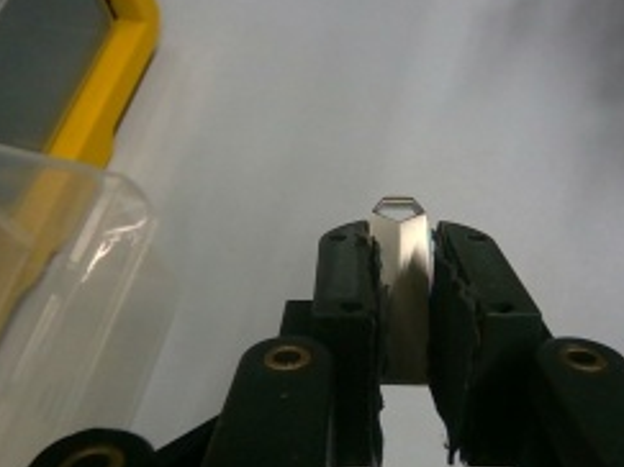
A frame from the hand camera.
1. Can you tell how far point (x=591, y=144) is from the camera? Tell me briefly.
Roughly 0.262 m from the viewpoint.
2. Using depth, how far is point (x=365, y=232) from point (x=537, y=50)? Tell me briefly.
They're about 0.238 m apart.
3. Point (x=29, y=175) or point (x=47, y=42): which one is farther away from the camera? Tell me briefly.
Probably point (x=47, y=42).
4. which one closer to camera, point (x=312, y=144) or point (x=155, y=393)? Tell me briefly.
Point (x=155, y=393) is closer to the camera.
